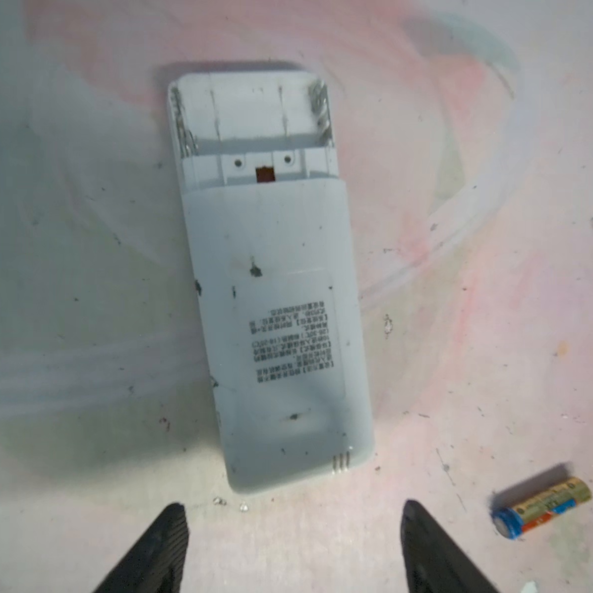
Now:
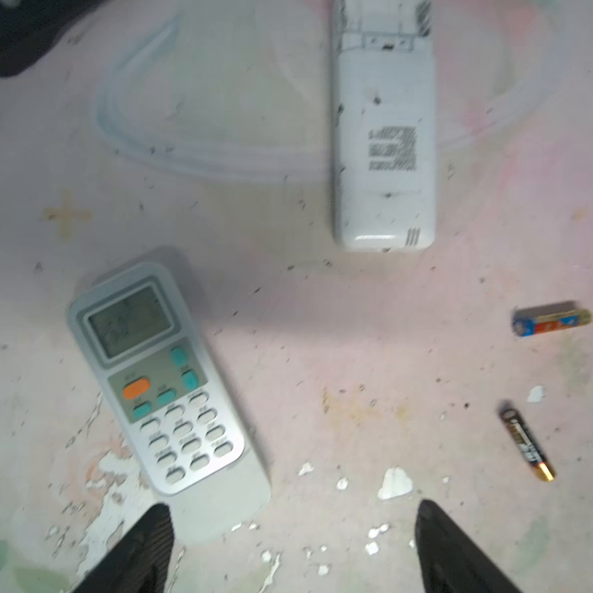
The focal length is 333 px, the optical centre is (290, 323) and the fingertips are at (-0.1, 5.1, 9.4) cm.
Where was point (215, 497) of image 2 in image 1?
out of view
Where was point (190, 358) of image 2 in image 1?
out of view
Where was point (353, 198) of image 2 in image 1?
[239, 431]
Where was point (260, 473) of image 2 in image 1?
out of view
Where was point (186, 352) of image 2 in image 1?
out of view
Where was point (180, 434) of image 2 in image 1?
out of view
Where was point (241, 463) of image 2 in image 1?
out of view
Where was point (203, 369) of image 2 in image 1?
out of view
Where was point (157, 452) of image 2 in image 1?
out of view
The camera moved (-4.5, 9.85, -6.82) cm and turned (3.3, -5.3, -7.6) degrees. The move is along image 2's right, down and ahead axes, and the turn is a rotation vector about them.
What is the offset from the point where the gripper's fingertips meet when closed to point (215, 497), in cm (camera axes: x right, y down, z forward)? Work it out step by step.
Match in image 1: out of view, so can't triangulate
Depth ≈ 17.4 cm
Right of the camera ≈ -3.8 cm
Down from the camera ≈ 8.4 cm
Offset = (right, down, depth) - fingertips = (-3.8, 8.4, 17.4) - (-0.1, 5.1, 9.4) = (-3.7, 3.3, 8.0) cm
Between the fingers? no
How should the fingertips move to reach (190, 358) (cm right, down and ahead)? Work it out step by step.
Match in image 1: out of view, so can't triangulate
Depth ≈ 17.1 cm
Right of the camera ≈ -5.1 cm
Down from the camera ≈ 1.6 cm
Offset = (right, down, depth) - fingertips = (-5.1, 1.6, 17.1) - (-0.1, 5.1, 9.4) = (-5.0, -3.5, 7.7) cm
Between the fingers? no
